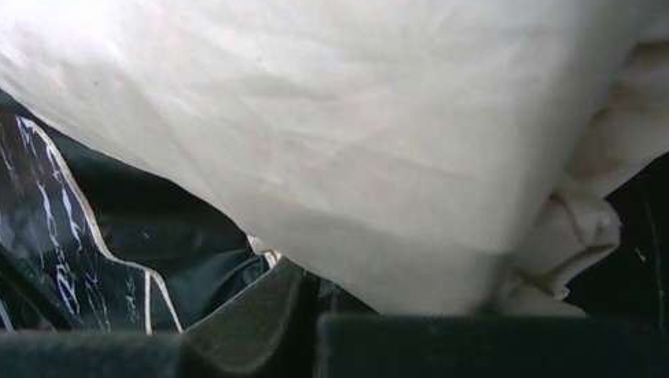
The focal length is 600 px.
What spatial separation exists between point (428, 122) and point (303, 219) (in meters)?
0.026

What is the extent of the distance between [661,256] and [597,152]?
3.3 centimetres

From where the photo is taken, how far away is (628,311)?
0.107m

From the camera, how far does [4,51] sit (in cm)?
10.0

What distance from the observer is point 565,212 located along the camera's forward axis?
7.8 centimetres

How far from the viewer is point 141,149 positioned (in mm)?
97

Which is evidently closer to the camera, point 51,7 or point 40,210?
point 51,7

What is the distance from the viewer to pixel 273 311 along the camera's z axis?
0.089m

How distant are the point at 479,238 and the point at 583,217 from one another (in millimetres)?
16

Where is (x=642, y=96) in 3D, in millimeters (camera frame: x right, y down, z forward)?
(39, -12, 74)

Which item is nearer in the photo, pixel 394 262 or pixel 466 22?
pixel 466 22

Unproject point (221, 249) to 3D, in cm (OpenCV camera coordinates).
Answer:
(-3.6, 1.9, 19.4)

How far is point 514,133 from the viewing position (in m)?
0.064

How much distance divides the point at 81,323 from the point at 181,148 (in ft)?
1.059

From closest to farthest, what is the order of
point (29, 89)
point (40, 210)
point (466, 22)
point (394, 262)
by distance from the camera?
point (466, 22)
point (394, 262)
point (29, 89)
point (40, 210)

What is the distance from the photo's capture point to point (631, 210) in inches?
3.92

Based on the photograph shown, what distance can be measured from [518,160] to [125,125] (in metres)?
0.062

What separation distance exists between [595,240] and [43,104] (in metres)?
0.093

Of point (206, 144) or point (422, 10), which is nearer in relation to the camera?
point (422, 10)

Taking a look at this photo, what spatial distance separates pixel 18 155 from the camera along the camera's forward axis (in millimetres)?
341

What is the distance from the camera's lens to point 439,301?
0.082 metres

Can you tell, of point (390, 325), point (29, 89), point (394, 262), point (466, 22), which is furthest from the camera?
point (29, 89)

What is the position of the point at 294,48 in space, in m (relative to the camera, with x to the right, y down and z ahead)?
(-0.005, -0.017, 0.071)
